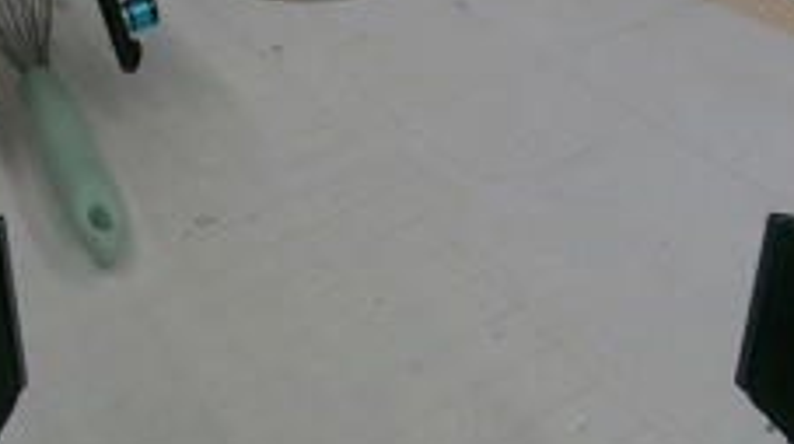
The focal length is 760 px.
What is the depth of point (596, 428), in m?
0.24
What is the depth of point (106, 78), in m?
0.41
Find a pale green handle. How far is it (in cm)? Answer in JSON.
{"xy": [89, 201], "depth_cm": 30.3}
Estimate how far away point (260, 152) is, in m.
0.35
